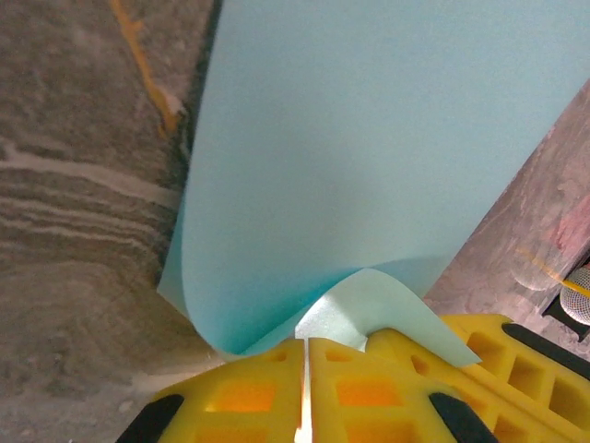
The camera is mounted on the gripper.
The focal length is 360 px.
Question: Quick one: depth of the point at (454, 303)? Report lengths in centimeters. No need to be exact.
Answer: ~16cm

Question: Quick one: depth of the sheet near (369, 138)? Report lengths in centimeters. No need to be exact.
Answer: ~6cm

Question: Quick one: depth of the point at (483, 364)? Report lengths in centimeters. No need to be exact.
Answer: ~11cm

